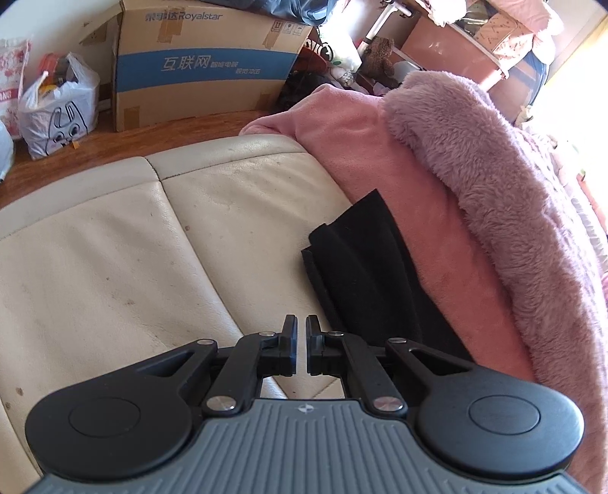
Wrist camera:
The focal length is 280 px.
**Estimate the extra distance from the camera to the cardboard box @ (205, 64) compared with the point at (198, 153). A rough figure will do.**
474 millimeters

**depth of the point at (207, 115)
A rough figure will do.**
895 millimeters

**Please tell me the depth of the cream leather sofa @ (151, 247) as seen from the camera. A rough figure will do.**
162 millimeters

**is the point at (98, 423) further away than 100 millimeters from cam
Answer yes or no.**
no

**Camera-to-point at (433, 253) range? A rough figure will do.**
259 millimeters

